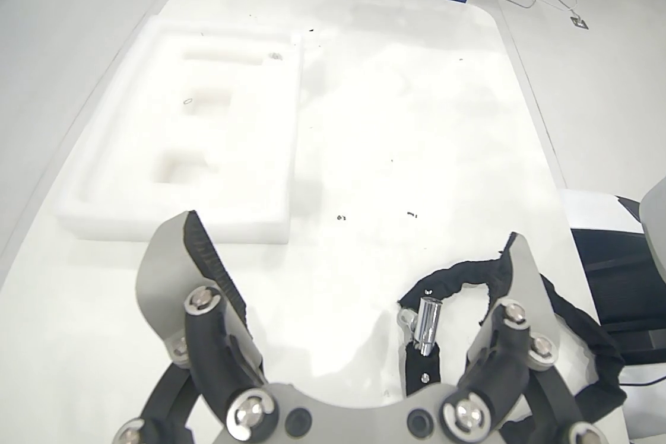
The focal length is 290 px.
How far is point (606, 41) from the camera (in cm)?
198.5
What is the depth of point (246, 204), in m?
0.258
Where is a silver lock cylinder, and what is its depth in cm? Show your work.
Position in the image: (428, 319)
Endpoints: (421, 353), (432, 297)
Apparent span = sqrt((432 - 421)^2 + (353 - 297)^2) = 57 px
Actual span ≈ 4.8 cm
Distance = focal length * actual span / apparent span = 290 * 4.8 / 57 = 24.4 cm
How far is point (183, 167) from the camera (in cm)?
27.6
